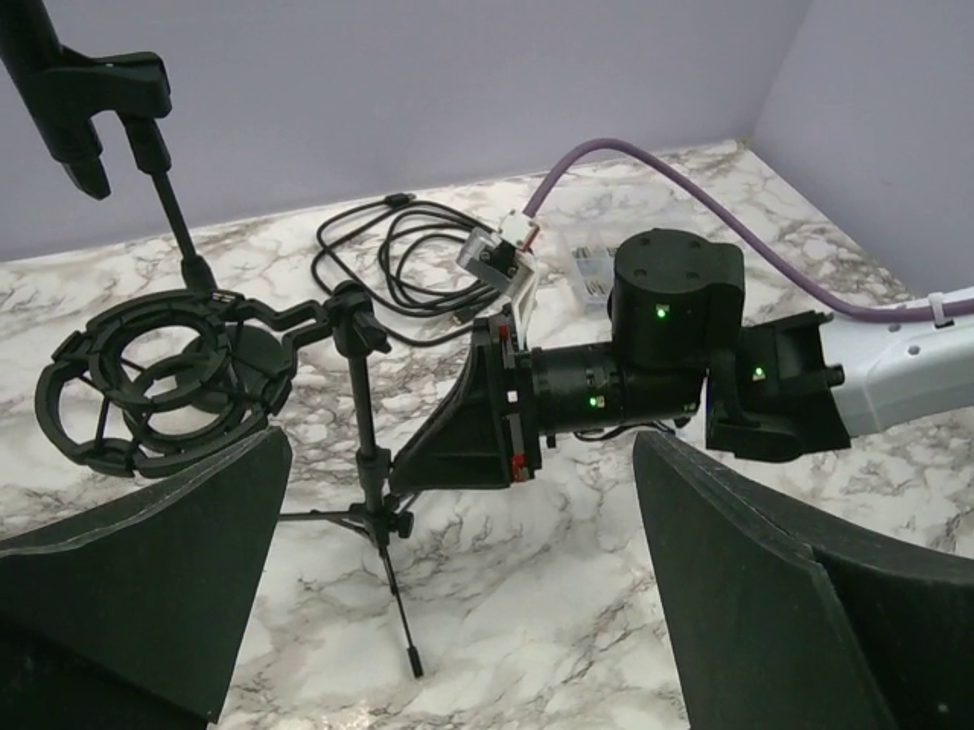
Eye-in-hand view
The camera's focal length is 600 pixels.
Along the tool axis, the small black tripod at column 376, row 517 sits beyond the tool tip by 125 mm.
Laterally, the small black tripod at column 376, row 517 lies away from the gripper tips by 81 mm to the left.
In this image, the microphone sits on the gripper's left.
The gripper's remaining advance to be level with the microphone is 287 mm.
